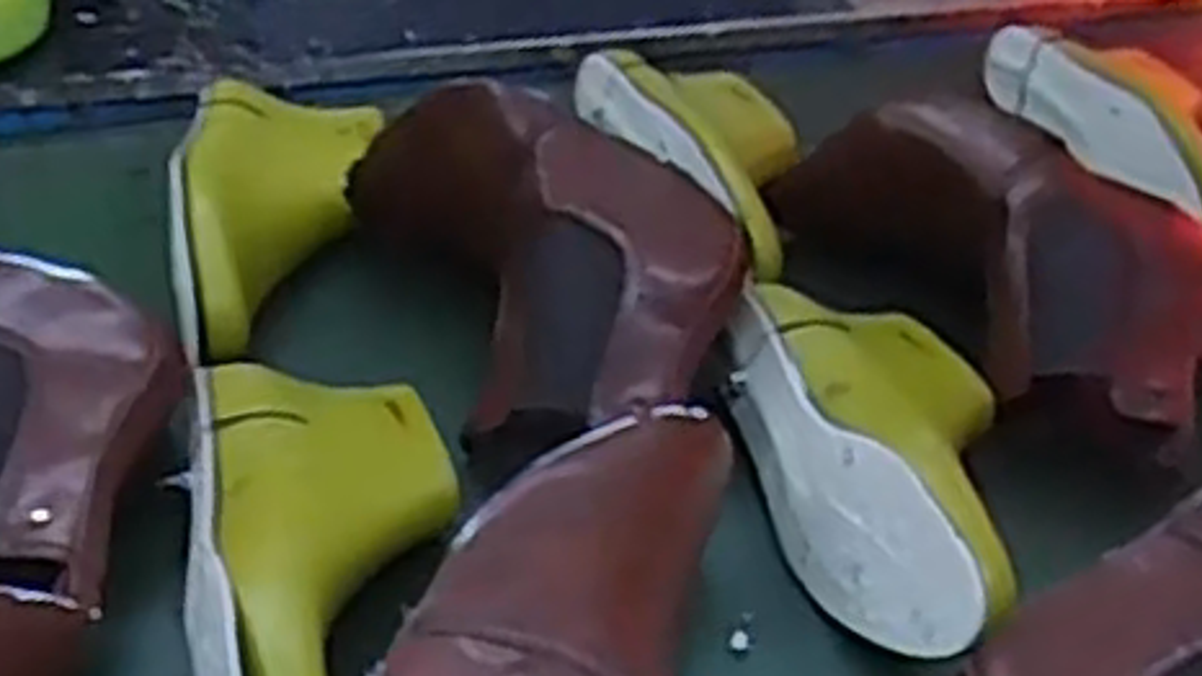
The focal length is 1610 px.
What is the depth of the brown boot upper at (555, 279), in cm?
78.2
